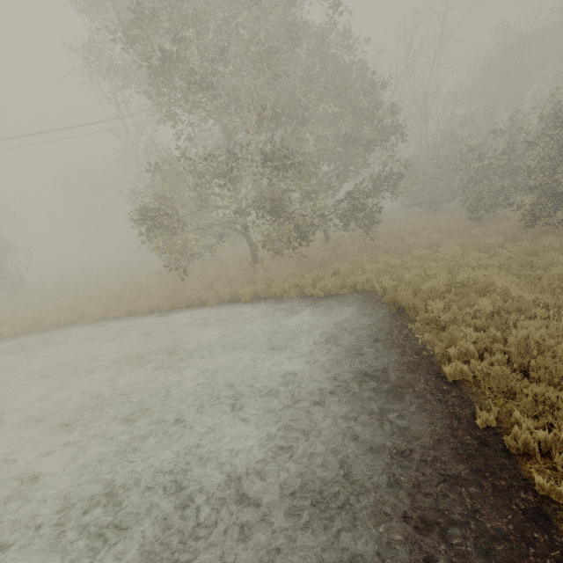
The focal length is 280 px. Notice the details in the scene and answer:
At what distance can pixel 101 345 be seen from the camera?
11.0 metres

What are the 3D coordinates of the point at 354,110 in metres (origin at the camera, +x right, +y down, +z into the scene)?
(3.72, -8.68, 14.27)

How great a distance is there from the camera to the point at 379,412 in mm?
5039

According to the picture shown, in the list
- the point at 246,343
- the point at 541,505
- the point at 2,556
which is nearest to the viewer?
the point at 541,505

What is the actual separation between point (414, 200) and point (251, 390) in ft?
74.9

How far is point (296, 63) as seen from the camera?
499 inches

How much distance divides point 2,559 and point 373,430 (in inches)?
226

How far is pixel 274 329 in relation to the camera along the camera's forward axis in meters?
9.25

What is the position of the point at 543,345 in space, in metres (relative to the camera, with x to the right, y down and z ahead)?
(4.80, 1.17, 5.17)

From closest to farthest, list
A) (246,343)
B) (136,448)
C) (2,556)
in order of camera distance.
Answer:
1. (2,556)
2. (136,448)
3. (246,343)

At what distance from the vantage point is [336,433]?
481 cm

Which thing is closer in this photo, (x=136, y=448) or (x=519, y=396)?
(x=519, y=396)

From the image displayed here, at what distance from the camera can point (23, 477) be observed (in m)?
5.43

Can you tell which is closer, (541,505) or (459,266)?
(541,505)

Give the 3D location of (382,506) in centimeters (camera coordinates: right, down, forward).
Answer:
(128, 286, 358)

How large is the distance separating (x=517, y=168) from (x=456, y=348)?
14714mm

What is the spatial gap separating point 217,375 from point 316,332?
3.04 meters

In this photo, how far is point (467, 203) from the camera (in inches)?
648

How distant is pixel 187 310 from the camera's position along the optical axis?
12570mm

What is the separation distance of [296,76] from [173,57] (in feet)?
24.5

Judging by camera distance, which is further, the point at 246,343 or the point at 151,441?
the point at 246,343

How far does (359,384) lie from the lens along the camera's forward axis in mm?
5840
